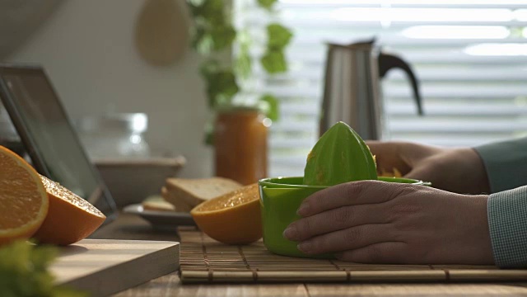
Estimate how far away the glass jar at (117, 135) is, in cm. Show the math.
Endpoints: (76, 129), (148, 126)
True size ≈ 10.3 cm
Size in the image = √((148 − 76)² + (129 − 126)²) = 72 px
Focal length ≈ 1060 px
Depth = focal length × true size ÷ size in the image = 1060 × 10.3 ÷ 72 = 151.6 cm
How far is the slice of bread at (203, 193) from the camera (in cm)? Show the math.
Endpoints: (165, 187), (242, 185)
True size ≈ 8.2 cm
Size in the image = √((242 − 165)² + (187 − 185)²) = 77 px
Depth = focal length × true size ÷ size in the image = 1060 × 8.2 ÷ 77 = 112.9 cm
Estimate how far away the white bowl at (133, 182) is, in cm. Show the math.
Endpoints: (96, 168), (186, 161)
True size ≈ 11.9 cm
Size in the image = √((186 − 96)² + (168 − 161)²) = 90 px
Depth = focal length × true size ÷ size in the image = 1060 × 11.9 ÷ 90 = 140.2 cm
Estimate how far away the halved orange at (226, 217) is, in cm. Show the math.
Endpoints: (190, 213), (261, 213)
True size ≈ 6.1 cm
Size in the image = 261 − 190 = 71 px
Depth = focal length × true size ÷ size in the image = 1060 × 6.1 ÷ 71 = 91.1 cm
